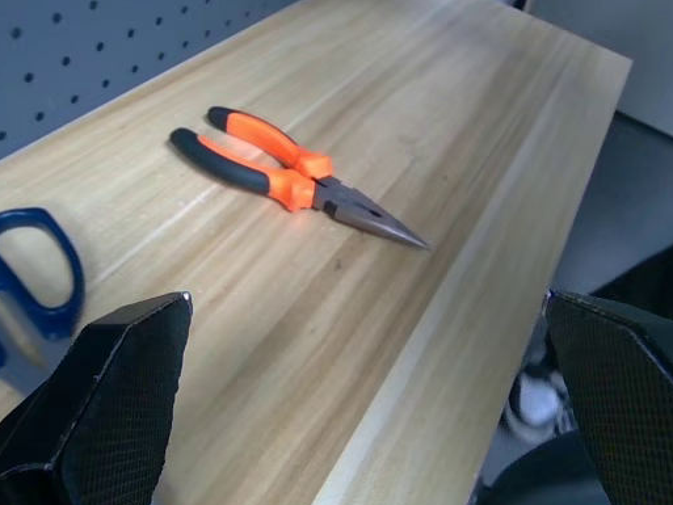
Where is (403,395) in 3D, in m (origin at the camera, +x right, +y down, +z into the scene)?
(0.030, 0.065, 0.234)

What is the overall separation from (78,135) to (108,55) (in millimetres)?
52

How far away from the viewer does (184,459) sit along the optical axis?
0.642 feet

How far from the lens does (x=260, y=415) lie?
0.701 feet

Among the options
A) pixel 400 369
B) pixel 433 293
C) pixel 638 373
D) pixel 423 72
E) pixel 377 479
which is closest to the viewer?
pixel 638 373

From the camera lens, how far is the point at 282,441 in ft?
0.69

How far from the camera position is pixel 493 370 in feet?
0.83

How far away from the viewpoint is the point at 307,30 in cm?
43.0

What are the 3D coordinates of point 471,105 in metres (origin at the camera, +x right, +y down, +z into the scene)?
(0.103, -0.113, 0.404)

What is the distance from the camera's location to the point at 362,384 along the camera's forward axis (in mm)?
233

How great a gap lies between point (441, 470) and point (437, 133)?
0.774 ft

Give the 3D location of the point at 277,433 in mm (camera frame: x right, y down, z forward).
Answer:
(-24, 74, 211)

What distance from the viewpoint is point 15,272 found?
8.86 inches

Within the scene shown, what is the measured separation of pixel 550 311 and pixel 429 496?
136mm

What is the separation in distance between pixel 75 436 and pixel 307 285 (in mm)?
203

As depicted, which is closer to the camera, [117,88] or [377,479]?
[377,479]

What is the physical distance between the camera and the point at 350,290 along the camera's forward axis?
0.871 feet

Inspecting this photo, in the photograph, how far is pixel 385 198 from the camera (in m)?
0.32

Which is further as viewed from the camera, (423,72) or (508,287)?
(423,72)

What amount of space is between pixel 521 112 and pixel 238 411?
12.76 inches

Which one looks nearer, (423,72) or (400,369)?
(400,369)

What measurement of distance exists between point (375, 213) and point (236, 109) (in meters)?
0.11

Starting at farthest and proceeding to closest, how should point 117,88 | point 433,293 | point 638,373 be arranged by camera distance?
point 117,88 > point 433,293 > point 638,373
